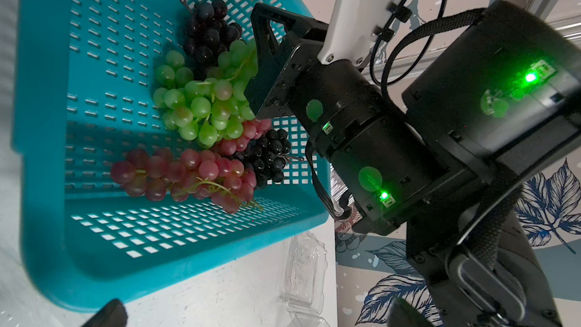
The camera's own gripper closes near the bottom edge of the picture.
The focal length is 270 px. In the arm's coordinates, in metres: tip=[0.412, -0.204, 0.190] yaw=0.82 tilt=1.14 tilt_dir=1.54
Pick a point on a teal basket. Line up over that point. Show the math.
Teal basket: pixel (107, 245)
Going straight down, the gripper lands at: (139, 283)
Offset right in the image ~ 0.000 m
Offset up in the image ~ 0.015 m
Image right, in the arm's axes = (cos(yaw), sin(yaw)) = (cos(0.82), sin(0.82)) = (0.682, 0.731)
Image up, in the arm's axes = (-sin(yaw), cos(yaw)) = (-0.731, 0.682)
Move = offset right * image right + offset up * image up = 0.000 * (0.682, 0.731) + 0.015 * (-0.731, 0.682) = (-0.011, 0.010) m
Goal = tip + move = (0.412, -0.204) + (-0.011, 0.010) = (0.401, -0.194) m
Length of the move = sqrt((-0.011)**2 + 0.010**2) = 0.015 m
Lined up to begin with (within 0.02 m)? 0.015 < 0.02, so yes
